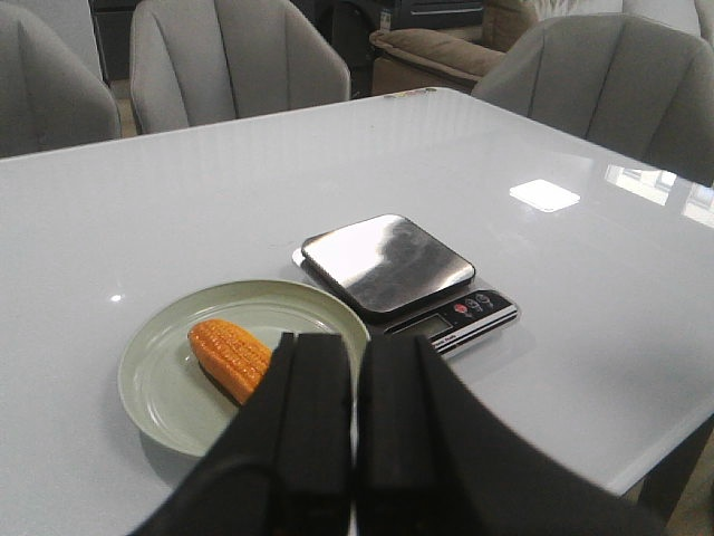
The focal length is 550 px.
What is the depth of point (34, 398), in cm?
42.3
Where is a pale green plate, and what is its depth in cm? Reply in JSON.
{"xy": [174, 404], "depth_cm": 41.4}
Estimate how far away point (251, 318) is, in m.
0.502
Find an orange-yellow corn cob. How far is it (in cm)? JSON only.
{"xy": [229, 352], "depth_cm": 41.6}
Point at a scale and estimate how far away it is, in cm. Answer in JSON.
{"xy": [405, 284], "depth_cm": 51.3}
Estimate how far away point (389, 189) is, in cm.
76.2
